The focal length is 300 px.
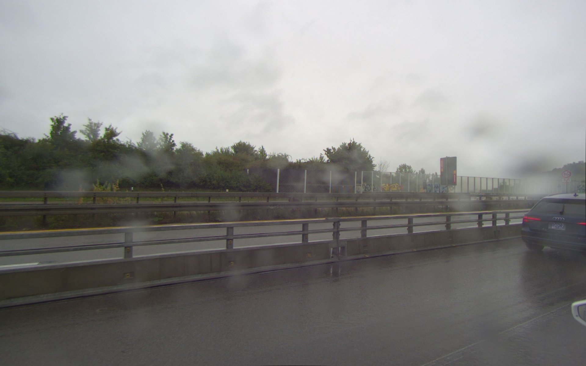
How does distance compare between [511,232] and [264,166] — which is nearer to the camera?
[511,232]

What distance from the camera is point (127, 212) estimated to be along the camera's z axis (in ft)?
36.9

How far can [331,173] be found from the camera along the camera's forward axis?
142 ft

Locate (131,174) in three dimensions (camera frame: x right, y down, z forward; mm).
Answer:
(-18063, -1129, 33157)

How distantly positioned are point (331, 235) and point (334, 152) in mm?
44212

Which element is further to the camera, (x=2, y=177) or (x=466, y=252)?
(x=2, y=177)

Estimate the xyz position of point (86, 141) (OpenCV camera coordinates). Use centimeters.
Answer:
(-2292, -463, 3299)

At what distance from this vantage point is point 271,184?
130 ft

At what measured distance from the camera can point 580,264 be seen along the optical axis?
5.67 meters

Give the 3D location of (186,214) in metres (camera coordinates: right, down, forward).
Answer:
(-4.33, 1.13, 12.01)

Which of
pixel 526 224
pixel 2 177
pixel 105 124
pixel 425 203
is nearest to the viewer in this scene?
pixel 526 224

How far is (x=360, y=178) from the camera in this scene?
44511mm

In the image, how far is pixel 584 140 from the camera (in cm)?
2864

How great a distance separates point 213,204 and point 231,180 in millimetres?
26631

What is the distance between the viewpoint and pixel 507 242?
661 cm

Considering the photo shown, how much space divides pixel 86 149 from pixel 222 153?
16.1m

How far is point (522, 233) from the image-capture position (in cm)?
636

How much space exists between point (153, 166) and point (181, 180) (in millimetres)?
3400

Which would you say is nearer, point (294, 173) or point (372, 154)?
point (294, 173)

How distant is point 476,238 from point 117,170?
34263mm

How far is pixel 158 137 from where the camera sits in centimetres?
3666

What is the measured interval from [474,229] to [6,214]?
14.6 m

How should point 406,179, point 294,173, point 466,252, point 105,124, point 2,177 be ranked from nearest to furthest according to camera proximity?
point 466,252
point 2,177
point 105,124
point 294,173
point 406,179
